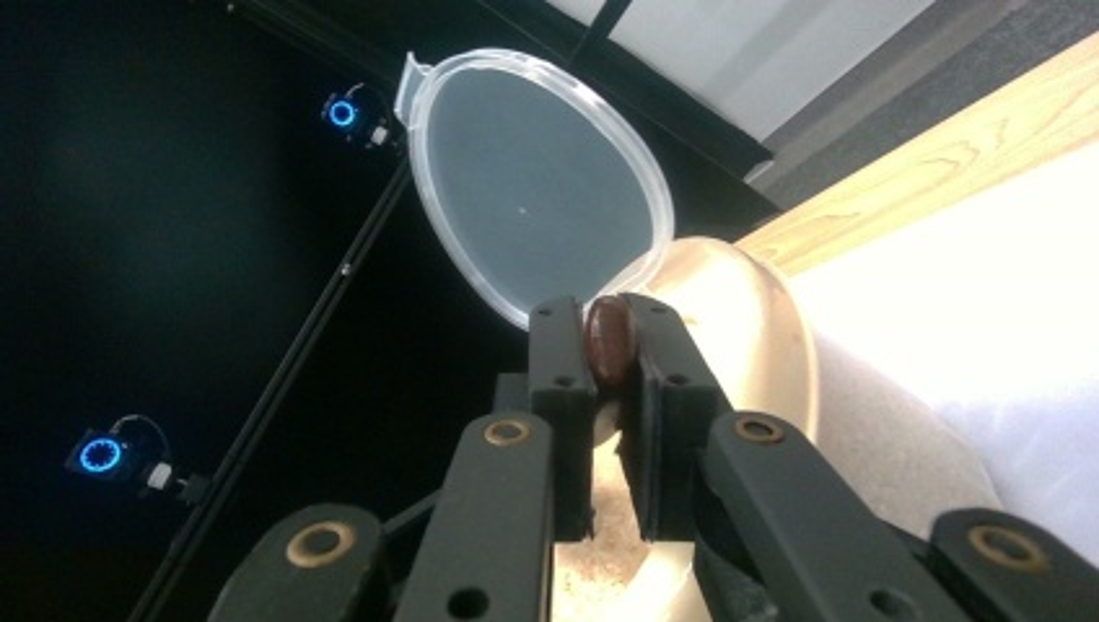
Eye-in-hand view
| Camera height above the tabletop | 9.6 inches |
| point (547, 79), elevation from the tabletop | 9.2 inches |
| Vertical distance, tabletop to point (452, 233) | 9.0 inches |
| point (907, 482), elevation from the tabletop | 2.9 inches |
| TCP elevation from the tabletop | 8.1 inches |
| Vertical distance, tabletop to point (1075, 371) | 0.0 inches |
